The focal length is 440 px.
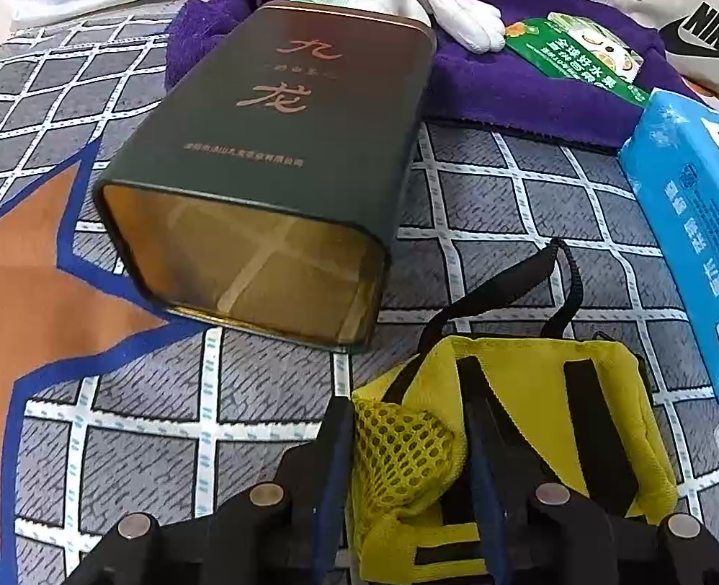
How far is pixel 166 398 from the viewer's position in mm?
127

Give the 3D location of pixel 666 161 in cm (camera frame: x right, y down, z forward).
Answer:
(15.2, -6.7, 17.7)

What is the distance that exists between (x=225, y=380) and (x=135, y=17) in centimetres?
29.1

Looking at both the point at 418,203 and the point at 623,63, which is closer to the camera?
the point at 418,203

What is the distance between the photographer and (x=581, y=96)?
19.3 cm

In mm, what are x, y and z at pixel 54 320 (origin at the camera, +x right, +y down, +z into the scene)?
(-112, 10, 134)

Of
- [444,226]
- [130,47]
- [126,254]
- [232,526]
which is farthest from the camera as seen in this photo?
[130,47]

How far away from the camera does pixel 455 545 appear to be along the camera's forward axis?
3.79 inches

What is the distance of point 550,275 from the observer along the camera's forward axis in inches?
6.59

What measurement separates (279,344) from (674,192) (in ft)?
0.636

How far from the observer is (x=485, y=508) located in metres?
0.080

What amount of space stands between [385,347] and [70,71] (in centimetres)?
26.9

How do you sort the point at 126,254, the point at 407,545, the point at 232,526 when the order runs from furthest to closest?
the point at 126,254 > the point at 407,545 > the point at 232,526

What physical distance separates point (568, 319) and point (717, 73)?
1.463 feet

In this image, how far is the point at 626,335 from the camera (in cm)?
15.8

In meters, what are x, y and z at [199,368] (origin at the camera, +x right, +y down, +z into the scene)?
(-0.051, 0.024, 0.134)

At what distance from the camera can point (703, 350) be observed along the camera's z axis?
155mm

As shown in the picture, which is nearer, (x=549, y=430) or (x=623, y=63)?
(x=549, y=430)

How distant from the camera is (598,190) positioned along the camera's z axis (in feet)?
0.666

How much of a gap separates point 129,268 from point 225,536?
0.092m

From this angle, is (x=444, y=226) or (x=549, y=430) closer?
(x=549, y=430)

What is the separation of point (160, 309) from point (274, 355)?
4.5cm

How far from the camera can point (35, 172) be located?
0.560ft
